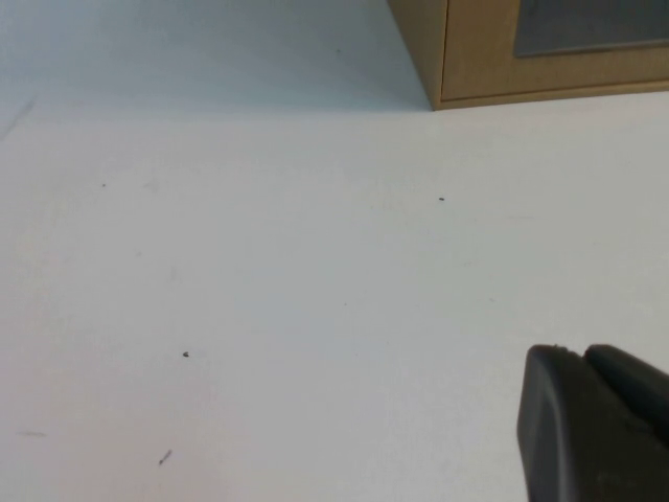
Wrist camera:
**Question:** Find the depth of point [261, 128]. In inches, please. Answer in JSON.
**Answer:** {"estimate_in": 15.1}

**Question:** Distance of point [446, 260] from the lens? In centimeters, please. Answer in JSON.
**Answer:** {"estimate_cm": 30.2}

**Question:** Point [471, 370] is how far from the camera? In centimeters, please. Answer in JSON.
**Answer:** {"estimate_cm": 26.0}

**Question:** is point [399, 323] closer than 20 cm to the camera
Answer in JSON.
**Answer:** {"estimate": false}

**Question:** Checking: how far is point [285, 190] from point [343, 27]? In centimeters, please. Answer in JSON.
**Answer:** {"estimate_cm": 19.5}

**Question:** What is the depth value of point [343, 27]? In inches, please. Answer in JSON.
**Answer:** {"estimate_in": 18.8}

